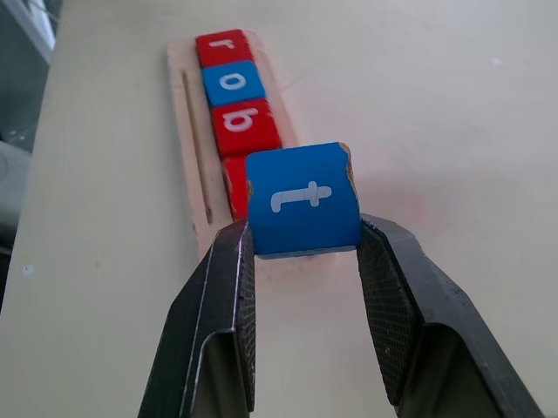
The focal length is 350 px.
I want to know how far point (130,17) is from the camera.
about 25.0 cm
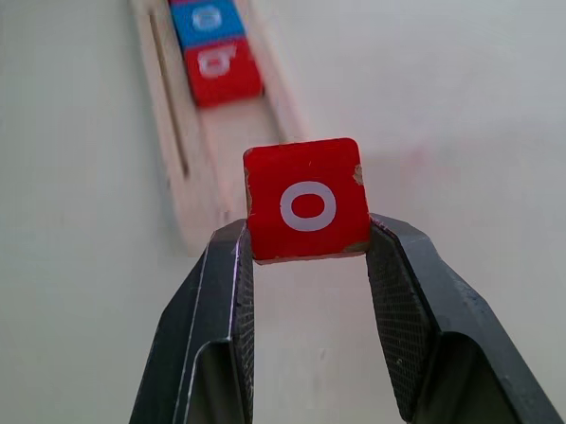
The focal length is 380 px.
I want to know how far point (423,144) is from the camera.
about 17.1 cm
